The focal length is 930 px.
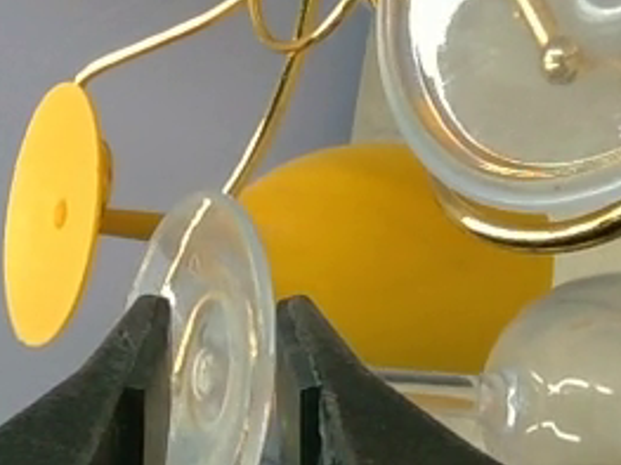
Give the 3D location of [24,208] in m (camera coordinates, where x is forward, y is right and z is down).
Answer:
(0.282, -0.089, -0.007)

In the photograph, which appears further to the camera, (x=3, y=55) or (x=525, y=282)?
(x=3, y=55)

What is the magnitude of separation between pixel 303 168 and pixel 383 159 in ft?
0.090

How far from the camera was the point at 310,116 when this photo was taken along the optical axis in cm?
77.3

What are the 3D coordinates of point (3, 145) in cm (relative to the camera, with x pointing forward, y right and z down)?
(66.3, -22.5, -6.4)

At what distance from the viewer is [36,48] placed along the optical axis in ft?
2.184

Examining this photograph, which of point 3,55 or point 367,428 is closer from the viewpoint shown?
point 367,428

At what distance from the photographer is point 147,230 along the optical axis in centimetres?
27.0

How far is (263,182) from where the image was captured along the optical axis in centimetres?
30.1

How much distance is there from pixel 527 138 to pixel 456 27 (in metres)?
0.022

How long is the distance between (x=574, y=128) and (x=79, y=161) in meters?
0.170

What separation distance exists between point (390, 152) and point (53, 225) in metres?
0.115

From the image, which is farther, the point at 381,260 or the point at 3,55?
the point at 3,55

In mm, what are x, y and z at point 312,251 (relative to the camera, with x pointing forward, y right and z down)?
(282, 0, 6)

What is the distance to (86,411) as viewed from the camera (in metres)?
0.095

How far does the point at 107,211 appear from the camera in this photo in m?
0.250

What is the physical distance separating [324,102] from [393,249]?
1.644 ft

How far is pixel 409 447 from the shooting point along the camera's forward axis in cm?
8.8

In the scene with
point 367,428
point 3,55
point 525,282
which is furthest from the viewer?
point 3,55

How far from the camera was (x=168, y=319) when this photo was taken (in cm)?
14.4

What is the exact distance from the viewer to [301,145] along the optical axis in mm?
773

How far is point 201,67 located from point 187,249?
0.572 metres

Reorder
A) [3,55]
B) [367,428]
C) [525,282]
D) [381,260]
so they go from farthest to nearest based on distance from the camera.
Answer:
1. [3,55]
2. [525,282]
3. [381,260]
4. [367,428]
